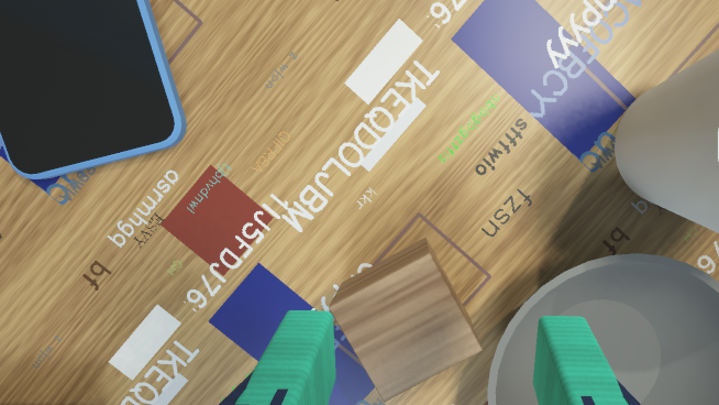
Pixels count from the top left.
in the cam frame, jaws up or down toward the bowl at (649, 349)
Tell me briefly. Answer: That's a move down.
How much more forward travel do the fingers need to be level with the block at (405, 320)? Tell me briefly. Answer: Approx. 62 millimeters.
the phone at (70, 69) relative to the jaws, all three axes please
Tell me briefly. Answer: 138 millimeters left, 56 millimeters up and 104 millimeters forward to get there.
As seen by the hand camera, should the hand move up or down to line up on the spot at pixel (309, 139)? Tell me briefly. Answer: The gripper should go up.
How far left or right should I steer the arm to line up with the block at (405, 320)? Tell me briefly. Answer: 11 millimeters left, more or less.
